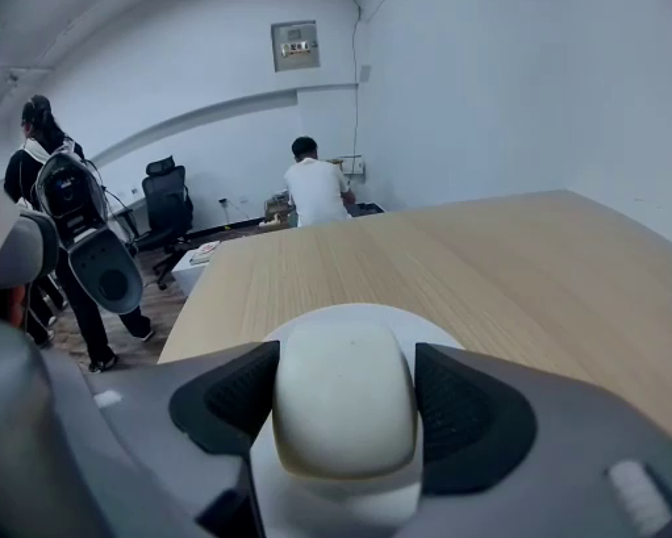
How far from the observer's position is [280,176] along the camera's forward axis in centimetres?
203.9

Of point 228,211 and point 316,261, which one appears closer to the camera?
point 316,261

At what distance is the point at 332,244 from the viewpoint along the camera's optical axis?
0.923 feet

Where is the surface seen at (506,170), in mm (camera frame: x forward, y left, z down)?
(595, -700, -393)

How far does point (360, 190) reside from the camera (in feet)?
7.08

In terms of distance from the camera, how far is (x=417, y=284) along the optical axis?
0.19 metres

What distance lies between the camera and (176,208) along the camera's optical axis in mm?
1429

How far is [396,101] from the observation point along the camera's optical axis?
1.14 metres

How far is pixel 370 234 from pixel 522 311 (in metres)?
0.21

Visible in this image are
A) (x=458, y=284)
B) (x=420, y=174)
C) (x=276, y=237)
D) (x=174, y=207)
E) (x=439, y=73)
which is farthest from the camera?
(x=174, y=207)

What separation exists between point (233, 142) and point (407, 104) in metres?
1.71

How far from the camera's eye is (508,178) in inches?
23.70

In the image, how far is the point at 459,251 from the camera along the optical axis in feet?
0.73

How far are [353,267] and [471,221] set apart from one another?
0.744 feet

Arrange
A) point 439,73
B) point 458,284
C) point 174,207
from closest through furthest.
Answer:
point 458,284 < point 439,73 < point 174,207

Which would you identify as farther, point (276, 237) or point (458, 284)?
point (276, 237)

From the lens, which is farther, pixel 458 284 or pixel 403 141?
pixel 403 141

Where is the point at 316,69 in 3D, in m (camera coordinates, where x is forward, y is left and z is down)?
(1.367, 0.221, -1.881)

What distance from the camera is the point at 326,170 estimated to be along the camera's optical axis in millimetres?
1155

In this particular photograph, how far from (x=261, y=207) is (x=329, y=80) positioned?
1544 millimetres

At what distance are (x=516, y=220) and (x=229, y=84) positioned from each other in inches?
92.90

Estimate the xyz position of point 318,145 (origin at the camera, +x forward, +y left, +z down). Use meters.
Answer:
(1.851, 0.193, -1.281)

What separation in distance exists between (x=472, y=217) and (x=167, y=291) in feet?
7.14
